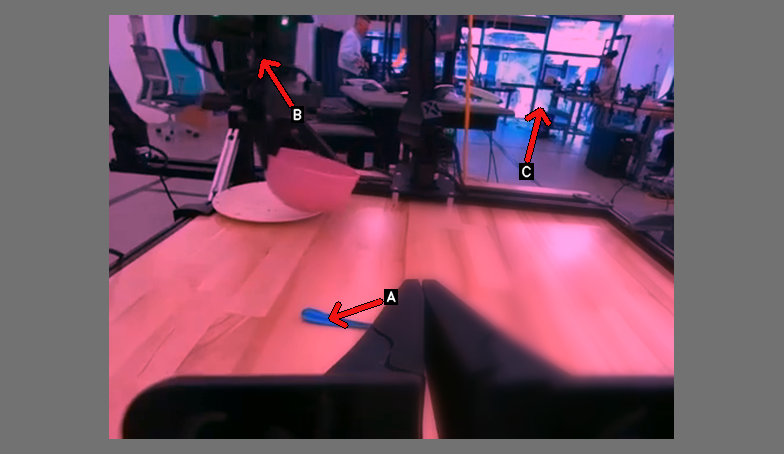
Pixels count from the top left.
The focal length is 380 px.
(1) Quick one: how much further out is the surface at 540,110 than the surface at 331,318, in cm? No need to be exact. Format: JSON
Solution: {"value_cm": 502}
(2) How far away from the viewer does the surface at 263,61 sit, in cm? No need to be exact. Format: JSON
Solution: {"value_cm": 48}
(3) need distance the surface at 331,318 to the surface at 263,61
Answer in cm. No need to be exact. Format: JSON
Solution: {"value_cm": 33}
